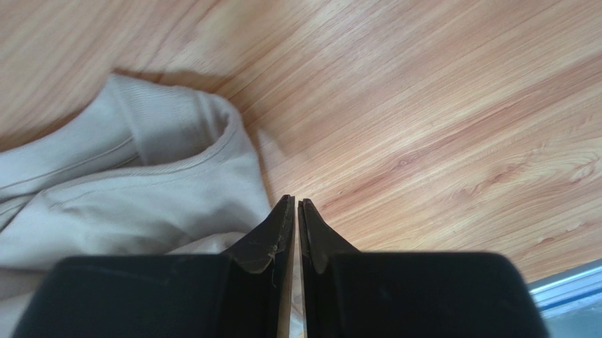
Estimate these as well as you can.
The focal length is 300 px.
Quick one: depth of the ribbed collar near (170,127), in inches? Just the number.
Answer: 5.4
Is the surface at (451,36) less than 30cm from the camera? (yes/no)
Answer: Yes.
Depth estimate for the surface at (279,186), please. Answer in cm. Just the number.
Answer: 17.6
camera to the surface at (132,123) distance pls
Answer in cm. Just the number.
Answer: 13.3
